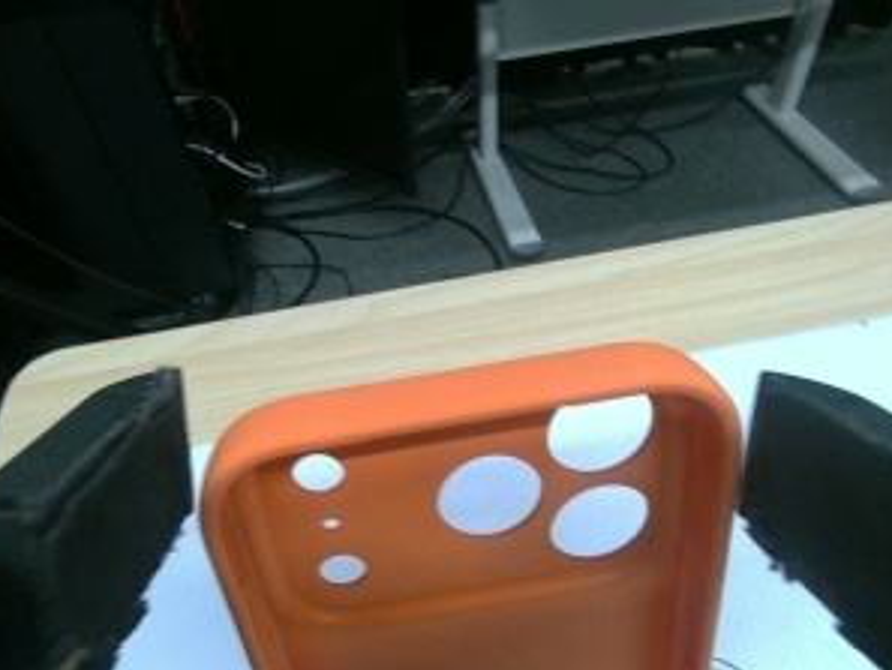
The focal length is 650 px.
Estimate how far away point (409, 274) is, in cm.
137.3
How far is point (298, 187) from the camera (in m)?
1.597
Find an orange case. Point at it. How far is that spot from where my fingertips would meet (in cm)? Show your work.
Where the fingertips would meet: at (464, 404), depth ≈ 11.4 cm
Orange case: at (485, 626), depth ≈ 10.3 cm
Forward = object depth - fingertip depth = 10.3 - 11.4 = -1.1 cm
Right of the fingertips ≈ 0.3 cm
Down from the fingertips ≈ 3.5 cm
Straight-line distance = sqrt(forward^2 + right^2 + down^2) = sqrt((-1.1)^2 + 0.3^2 + 3.5^2) = 3.7 cm
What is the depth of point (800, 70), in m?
1.489
